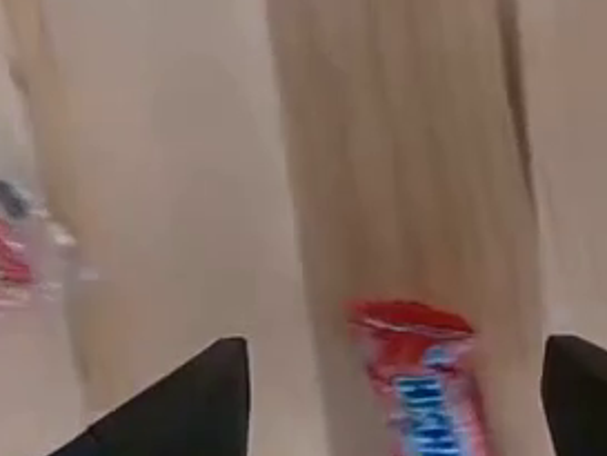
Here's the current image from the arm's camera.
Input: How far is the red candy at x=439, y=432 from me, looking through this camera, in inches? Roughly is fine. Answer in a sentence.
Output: The estimated depth of the red candy at x=439, y=432 from the camera is 5 in.
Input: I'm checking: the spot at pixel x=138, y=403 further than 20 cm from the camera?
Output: Nope
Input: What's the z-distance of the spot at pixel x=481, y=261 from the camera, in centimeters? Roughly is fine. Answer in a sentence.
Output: The estimated depth of the spot at pixel x=481, y=261 from the camera is 13 cm.
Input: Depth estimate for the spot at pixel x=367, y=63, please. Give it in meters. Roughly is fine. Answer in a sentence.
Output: The distance from the camera to the spot at pixel x=367, y=63 is 0.13 m.
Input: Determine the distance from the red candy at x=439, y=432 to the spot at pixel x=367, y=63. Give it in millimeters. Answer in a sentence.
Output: From the red candy at x=439, y=432 to the spot at pixel x=367, y=63 it is 71 mm.
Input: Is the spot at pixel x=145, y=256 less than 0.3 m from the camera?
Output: Yep
